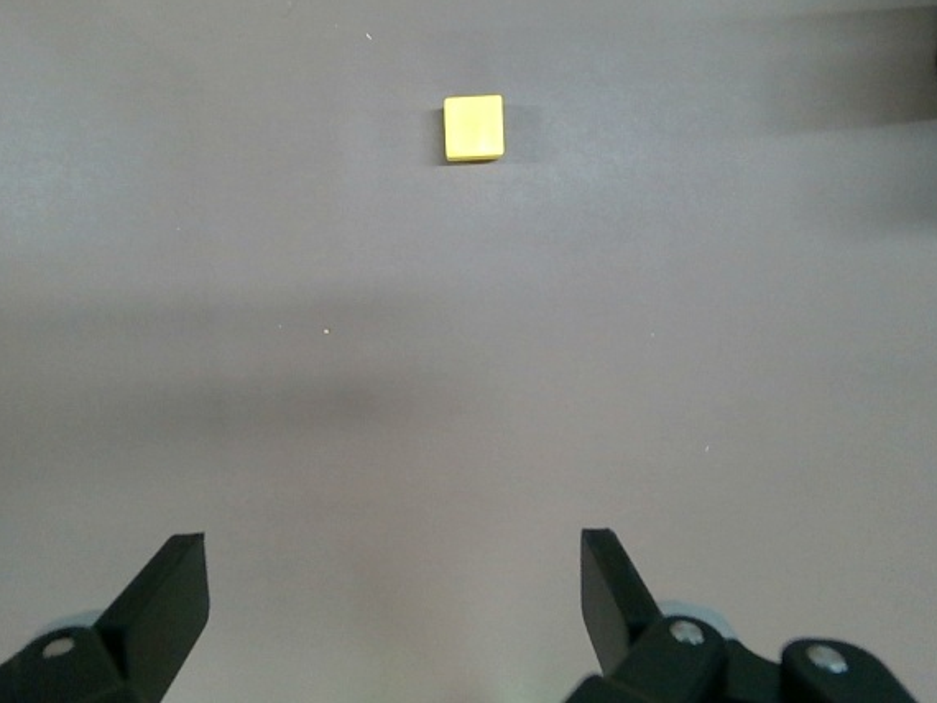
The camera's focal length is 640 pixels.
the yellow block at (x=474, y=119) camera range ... 54.1 centimeters.
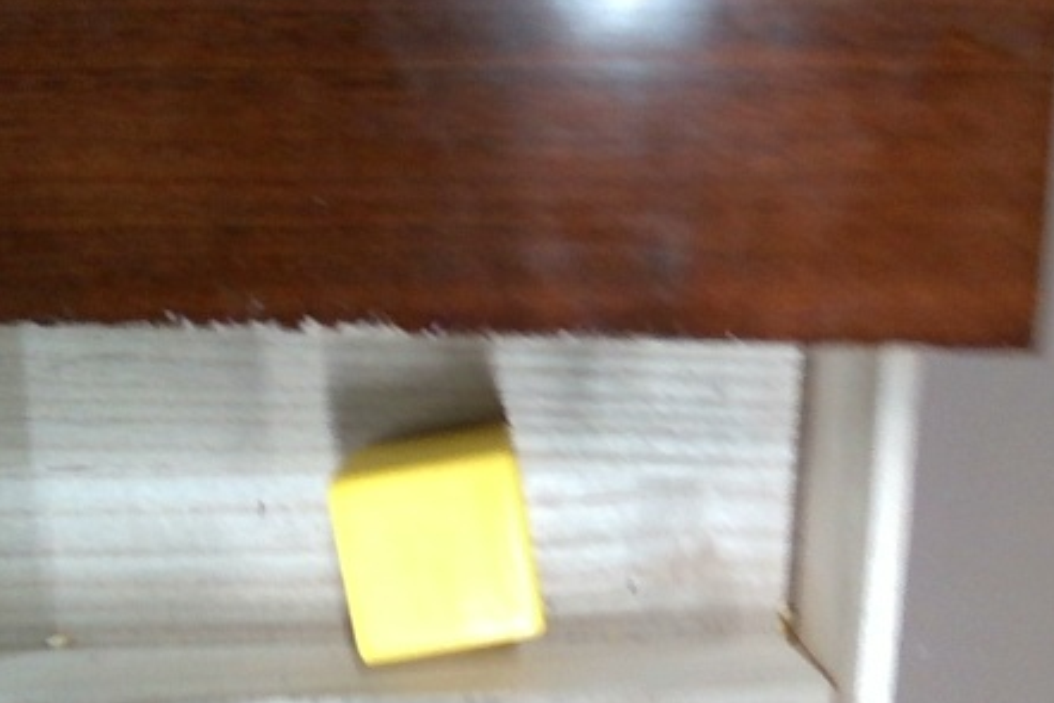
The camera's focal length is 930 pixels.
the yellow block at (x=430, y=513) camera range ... 25.9 centimeters.
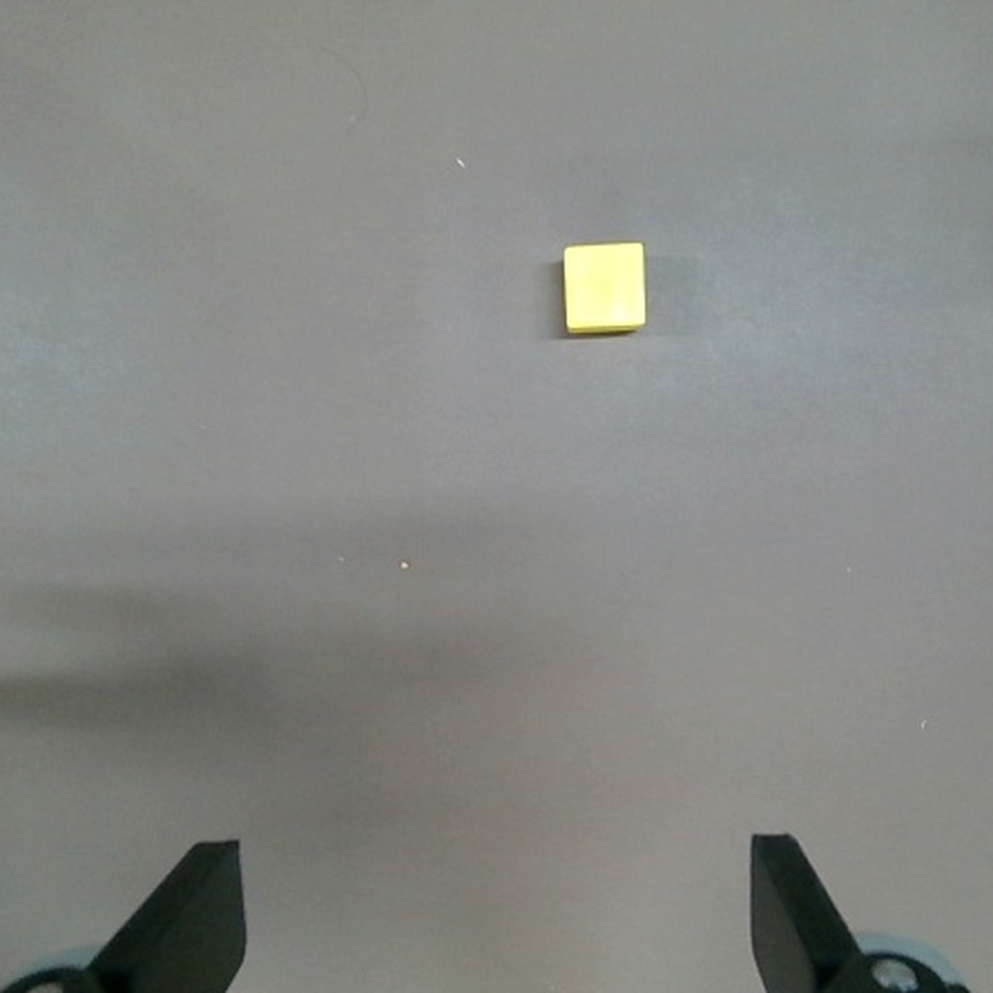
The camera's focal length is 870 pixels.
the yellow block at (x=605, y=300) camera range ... 54.1 centimeters.
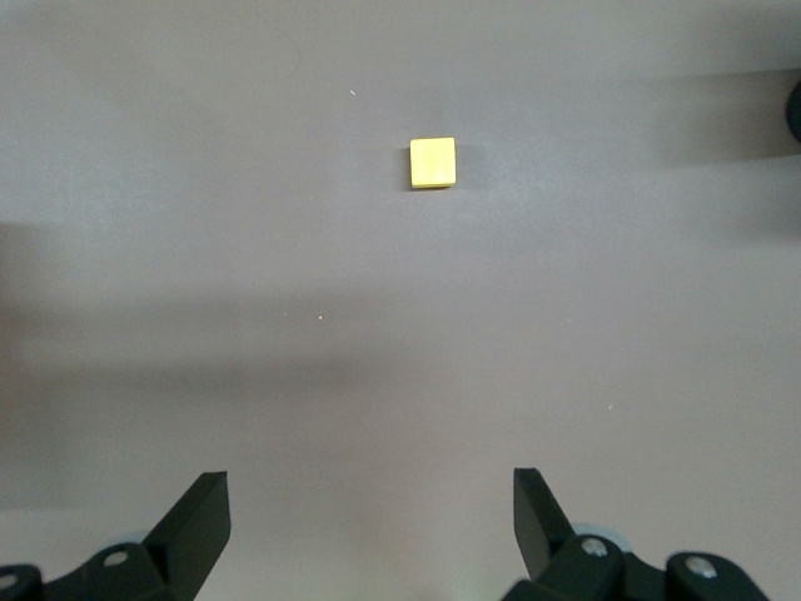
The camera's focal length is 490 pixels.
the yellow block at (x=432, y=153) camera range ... 54.0 centimeters.
